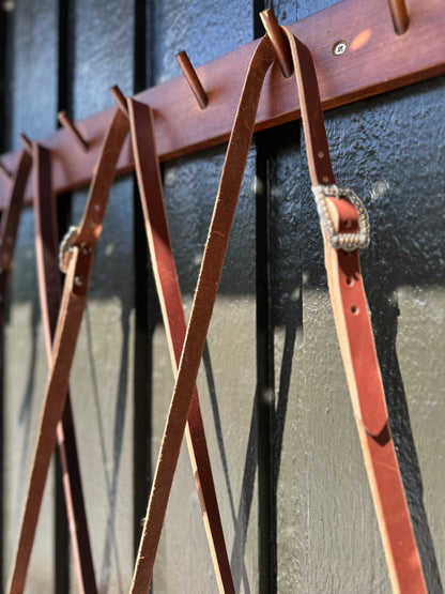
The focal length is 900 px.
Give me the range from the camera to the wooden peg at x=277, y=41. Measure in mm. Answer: Around 622 mm.
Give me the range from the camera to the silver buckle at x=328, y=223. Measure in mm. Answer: Around 563 mm.
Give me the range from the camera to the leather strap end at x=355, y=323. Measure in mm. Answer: Around 564 mm.
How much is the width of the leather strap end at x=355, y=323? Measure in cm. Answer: Around 2.0 cm.
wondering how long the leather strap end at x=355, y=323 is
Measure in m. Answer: Around 0.151 m.
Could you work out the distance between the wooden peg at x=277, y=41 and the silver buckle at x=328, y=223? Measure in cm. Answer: Around 14.7 cm.
